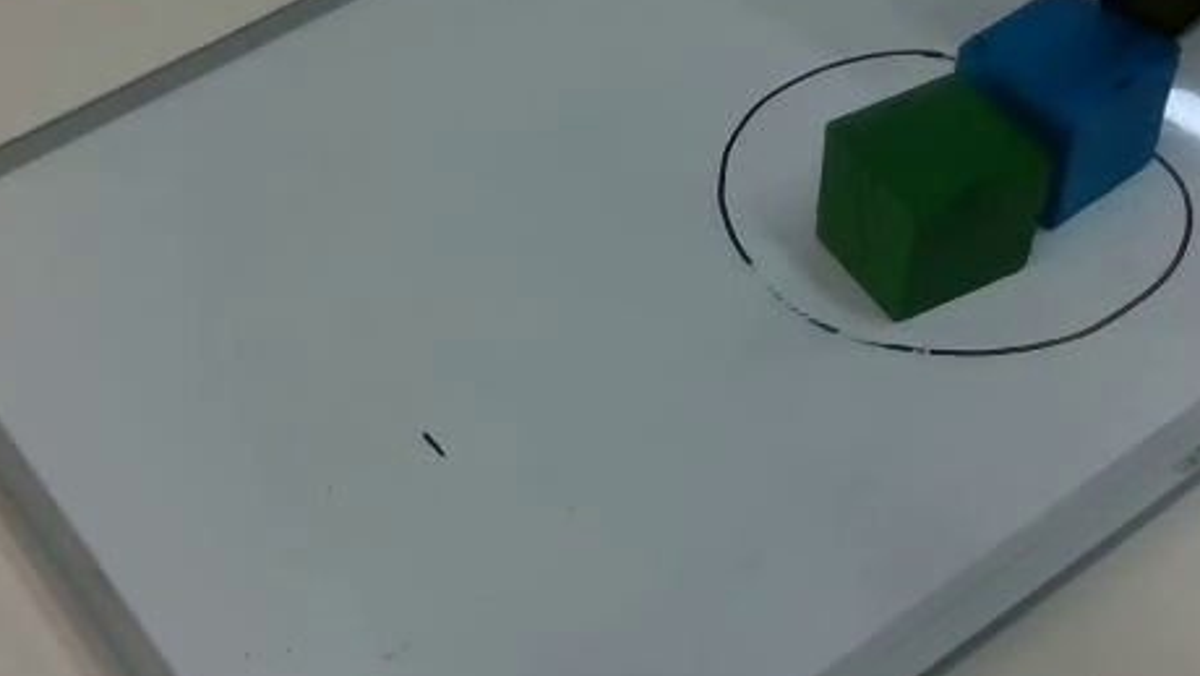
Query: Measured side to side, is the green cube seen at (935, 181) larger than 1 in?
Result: yes
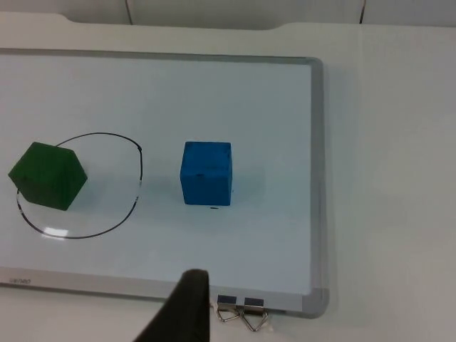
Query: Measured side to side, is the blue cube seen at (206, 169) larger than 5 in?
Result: no
